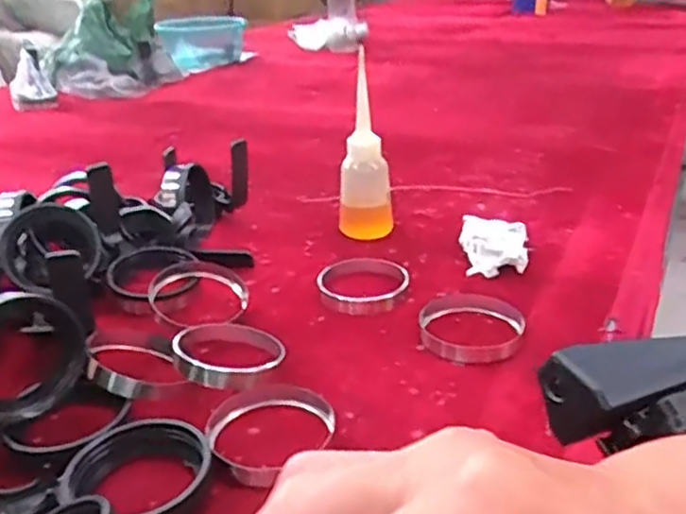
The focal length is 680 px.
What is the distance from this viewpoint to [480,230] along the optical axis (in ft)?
1.980

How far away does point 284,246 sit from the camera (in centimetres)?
65.5

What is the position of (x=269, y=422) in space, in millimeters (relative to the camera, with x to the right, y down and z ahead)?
(-43, 98, 400)

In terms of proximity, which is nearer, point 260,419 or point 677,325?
point 260,419

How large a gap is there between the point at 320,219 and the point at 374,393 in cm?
30.3

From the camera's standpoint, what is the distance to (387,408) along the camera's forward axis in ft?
1.342

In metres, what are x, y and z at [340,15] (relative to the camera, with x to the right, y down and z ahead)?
(-0.008, -0.842, 2.366)

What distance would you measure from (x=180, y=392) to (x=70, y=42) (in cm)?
129.7

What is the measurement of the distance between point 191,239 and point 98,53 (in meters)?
0.954

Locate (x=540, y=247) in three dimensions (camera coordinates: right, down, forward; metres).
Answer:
(0.179, -0.009, 0.615)

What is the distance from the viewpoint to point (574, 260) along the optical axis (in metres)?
0.578

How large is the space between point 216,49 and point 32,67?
0.699 meters

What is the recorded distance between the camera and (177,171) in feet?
2.115

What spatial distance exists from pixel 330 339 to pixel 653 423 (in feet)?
0.915

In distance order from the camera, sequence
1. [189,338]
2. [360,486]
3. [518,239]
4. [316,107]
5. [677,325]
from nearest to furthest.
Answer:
[360,486]
[189,338]
[518,239]
[316,107]
[677,325]

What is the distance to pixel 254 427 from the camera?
0.397 meters

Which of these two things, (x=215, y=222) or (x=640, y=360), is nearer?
(x=640, y=360)

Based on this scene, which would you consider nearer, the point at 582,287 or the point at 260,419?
the point at 260,419

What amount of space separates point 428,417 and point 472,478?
25.5 cm

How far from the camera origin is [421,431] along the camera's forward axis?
388mm

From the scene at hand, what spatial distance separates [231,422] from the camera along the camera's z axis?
39.5 centimetres

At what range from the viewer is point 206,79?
146.5 centimetres

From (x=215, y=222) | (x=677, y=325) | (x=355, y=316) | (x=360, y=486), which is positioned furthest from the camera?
(x=677, y=325)
